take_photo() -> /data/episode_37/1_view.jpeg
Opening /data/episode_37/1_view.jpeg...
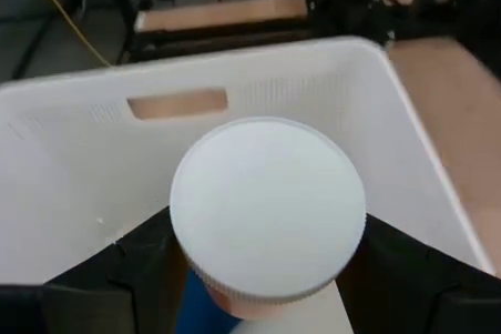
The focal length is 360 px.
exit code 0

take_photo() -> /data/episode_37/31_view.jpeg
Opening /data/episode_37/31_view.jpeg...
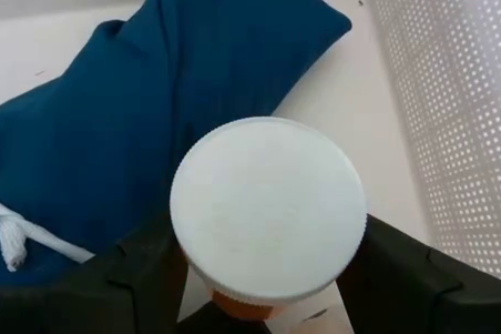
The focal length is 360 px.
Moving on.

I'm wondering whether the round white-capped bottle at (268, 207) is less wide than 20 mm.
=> No.
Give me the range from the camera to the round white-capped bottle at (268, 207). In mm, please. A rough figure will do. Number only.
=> 82
